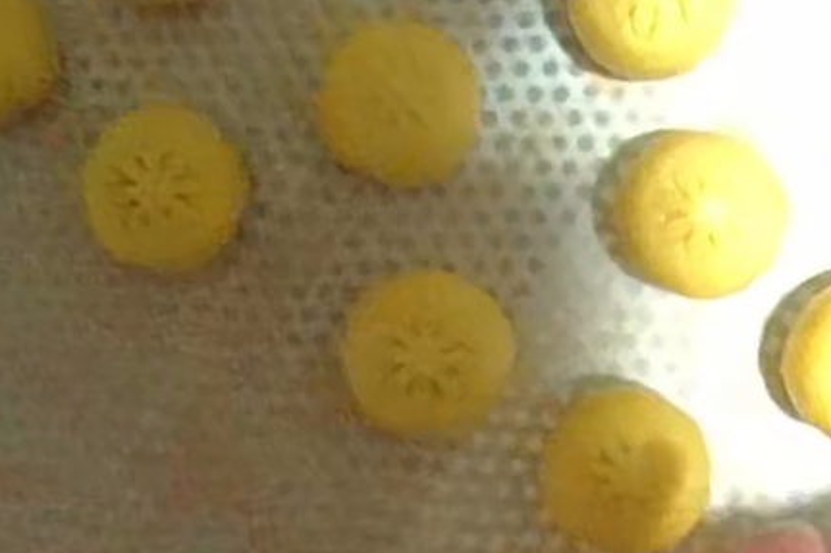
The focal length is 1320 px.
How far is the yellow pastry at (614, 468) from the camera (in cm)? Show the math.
Edge pixels: (624, 382), (624, 552)
True size: about 2.9 cm
Size in the image = 552 - 382 = 170 px
Distance = focal length * true size / size in the image = 1320 * 2.9 / 170 = 22.5 cm
